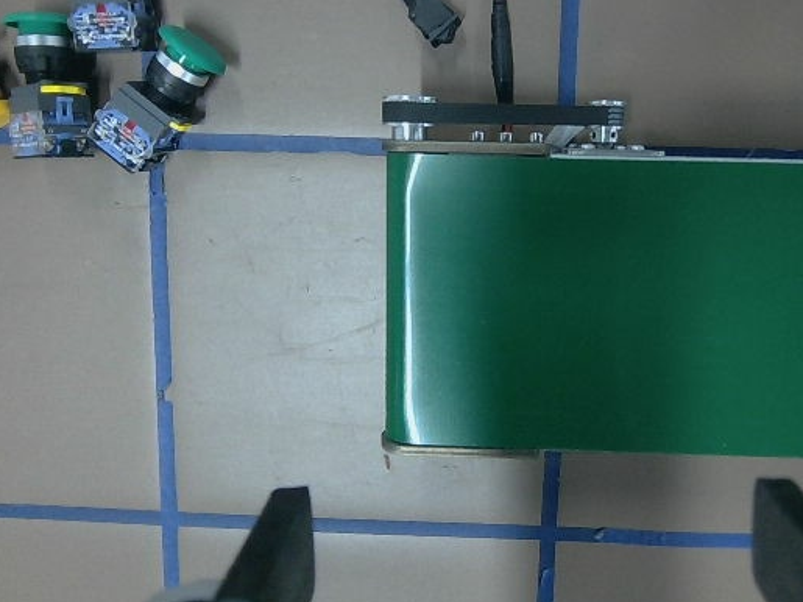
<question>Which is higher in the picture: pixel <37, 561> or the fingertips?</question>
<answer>the fingertips</answer>
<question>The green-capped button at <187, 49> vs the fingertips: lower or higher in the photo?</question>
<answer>higher</answer>
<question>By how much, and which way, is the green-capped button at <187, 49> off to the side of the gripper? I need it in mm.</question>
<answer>166 millimetres to the left</answer>
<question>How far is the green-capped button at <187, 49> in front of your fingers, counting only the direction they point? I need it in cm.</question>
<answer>24.3 centimetres</answer>
